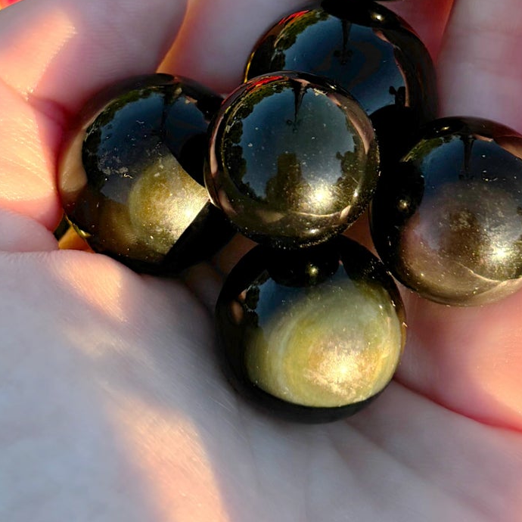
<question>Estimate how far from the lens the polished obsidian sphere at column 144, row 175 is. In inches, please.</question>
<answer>8.3 in from the camera.</answer>
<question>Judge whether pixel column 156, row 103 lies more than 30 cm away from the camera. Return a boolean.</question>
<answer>False</answer>
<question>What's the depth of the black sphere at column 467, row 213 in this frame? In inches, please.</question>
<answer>Looks like 8.2 in.</answer>
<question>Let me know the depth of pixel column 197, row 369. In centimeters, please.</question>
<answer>Approximately 21.4 cm.</answer>
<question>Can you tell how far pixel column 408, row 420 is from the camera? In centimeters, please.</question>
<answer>Looks like 22.0 cm.</answer>
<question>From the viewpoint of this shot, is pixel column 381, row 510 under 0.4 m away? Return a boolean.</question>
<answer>True</answer>
